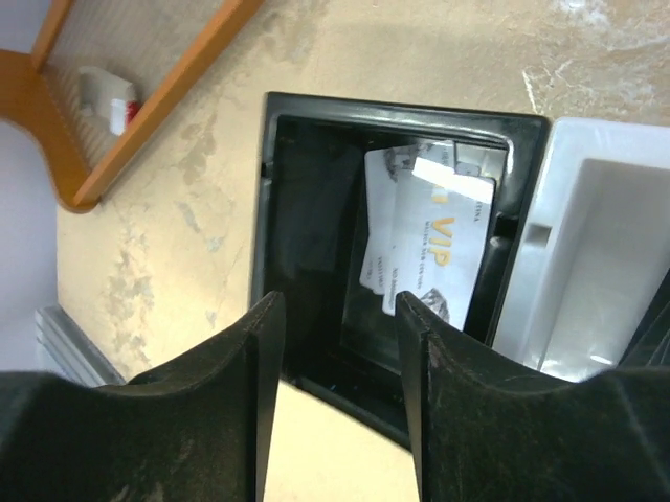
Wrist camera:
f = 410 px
**Question:** Say how much deeper the spot at pixel [130, 198] sits than the spot at pixel [422, 287]. Report lengths in meters.
**Answer:** 0.192

**Question:** With the spot at pixel [206, 73] as zero, what's the depth of the spot at pixel [47, 349], in meters?
**Answer:** 0.334

**Question:** What's the camera depth reading for the spot at pixel [610, 477], in meters?
**Answer:** 0.036

**Question:** Which is closer to where the photo was taken from, the spot at pixel [62, 72] or the spot at pixel [319, 36]?
**Answer:** spot at pixel [319, 36]

**Question:** how far apart the spot at pixel [62, 72] and the spot at pixel [319, 36]
Report lengths in meters.
**Answer:** 0.366

